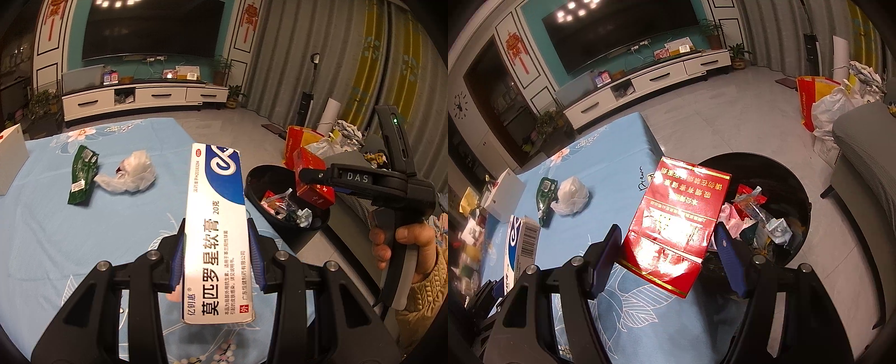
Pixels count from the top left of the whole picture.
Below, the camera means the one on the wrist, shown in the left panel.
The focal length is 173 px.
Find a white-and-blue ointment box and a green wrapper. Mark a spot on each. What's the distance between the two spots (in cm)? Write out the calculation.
White-and-blue ointment box: pixel (217, 233), depth ≈ 10.1 cm
Green wrapper: pixel (82, 173), depth ≈ 24.8 cm
Gap in the image plane ≈ 25.2 cm
Depth gap = 24.8 - 10.1 = 14.7 cm
Distance = sqrt(gap in the image plane^2 + depth gap^2) = sqrt(25.2^2 + 14.7^2) = 29.2 cm
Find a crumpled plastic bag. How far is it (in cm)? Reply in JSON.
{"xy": [131, 176], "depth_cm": 27.6}
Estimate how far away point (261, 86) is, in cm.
233.1
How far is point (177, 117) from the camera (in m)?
1.804
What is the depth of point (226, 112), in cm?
228.0
